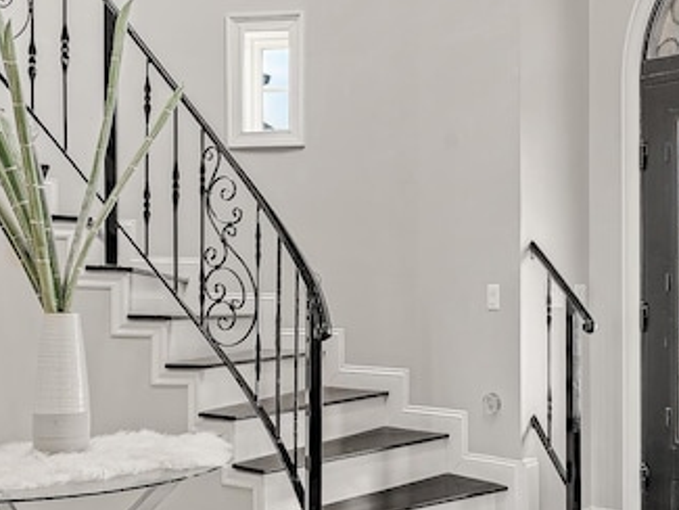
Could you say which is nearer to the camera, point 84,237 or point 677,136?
point 84,237

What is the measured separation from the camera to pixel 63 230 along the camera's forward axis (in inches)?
134

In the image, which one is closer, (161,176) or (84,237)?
(84,237)

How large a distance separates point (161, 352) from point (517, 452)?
1.61 metres

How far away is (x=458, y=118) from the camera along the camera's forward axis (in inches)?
158

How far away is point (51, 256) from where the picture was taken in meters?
2.59

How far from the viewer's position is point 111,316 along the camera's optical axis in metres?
3.37

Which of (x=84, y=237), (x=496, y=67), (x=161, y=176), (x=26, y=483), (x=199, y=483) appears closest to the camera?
(x=26, y=483)

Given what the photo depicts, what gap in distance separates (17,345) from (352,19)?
2282mm

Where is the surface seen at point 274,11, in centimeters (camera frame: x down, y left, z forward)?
(-128, 32, 457)

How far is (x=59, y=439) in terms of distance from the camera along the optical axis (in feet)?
8.40

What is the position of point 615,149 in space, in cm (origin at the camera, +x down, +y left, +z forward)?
(-54, -141, 414)

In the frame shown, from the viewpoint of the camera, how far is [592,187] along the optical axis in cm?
420

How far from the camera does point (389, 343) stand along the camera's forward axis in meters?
4.18

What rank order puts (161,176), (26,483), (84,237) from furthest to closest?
(161,176) → (84,237) → (26,483)

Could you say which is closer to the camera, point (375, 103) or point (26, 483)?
point (26, 483)

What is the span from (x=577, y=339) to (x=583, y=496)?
975 millimetres

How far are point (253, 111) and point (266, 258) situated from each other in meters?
0.82

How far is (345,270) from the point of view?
4.33 metres

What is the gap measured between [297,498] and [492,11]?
94.5 inches

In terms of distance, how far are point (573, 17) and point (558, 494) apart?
239 centimetres

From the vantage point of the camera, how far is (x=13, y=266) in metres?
3.33

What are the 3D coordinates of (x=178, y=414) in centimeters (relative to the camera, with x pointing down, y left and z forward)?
(63, 62, 332)
